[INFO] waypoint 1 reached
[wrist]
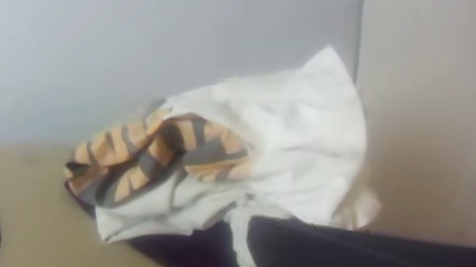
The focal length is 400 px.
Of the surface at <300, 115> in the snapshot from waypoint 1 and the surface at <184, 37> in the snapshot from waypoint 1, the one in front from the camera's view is the surface at <300, 115> in the snapshot from waypoint 1.
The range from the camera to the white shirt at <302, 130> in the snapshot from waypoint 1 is 0.288 m.
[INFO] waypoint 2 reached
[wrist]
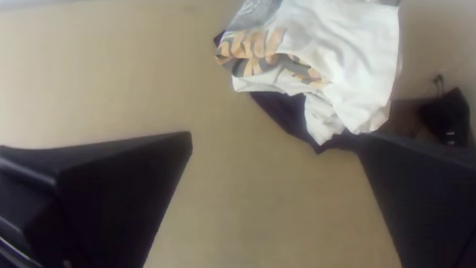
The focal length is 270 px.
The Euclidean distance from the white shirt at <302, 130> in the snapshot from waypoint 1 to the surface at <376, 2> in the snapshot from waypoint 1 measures 0.619 m.
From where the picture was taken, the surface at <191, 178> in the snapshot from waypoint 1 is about 0.326 m away.
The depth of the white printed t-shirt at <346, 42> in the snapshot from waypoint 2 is 0.310 m.
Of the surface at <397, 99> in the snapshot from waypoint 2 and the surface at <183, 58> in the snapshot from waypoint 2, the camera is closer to the surface at <183, 58> in the snapshot from waypoint 2.
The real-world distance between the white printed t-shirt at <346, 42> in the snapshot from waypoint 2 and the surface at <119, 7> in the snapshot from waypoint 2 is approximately 0.463 m.
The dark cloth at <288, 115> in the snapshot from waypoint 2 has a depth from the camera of 0.409 m.
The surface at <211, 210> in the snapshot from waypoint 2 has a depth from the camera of 0.361 m.
